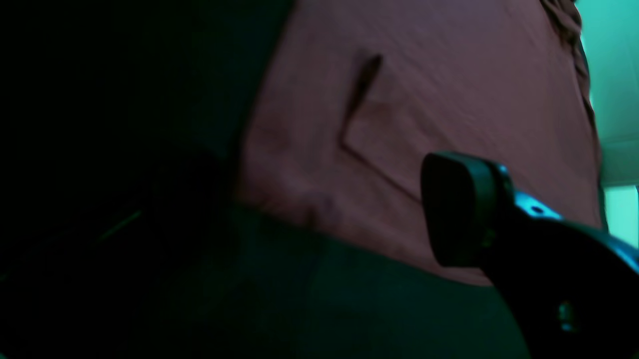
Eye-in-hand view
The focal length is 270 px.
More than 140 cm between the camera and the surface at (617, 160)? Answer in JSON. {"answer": false}
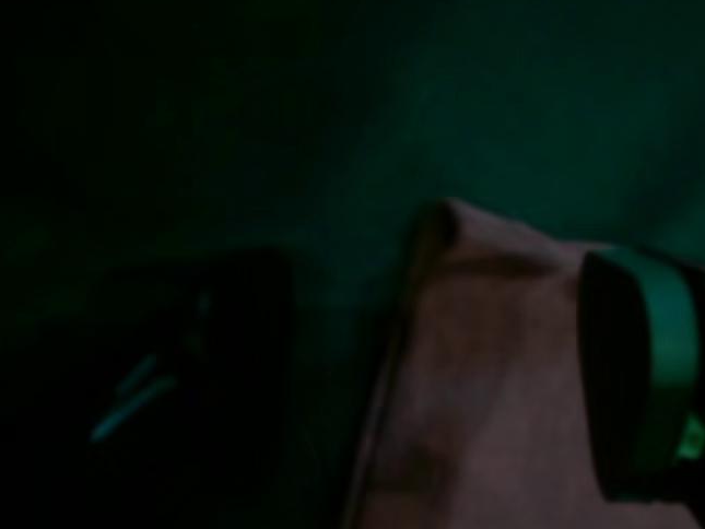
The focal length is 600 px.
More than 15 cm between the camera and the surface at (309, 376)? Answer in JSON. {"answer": false}
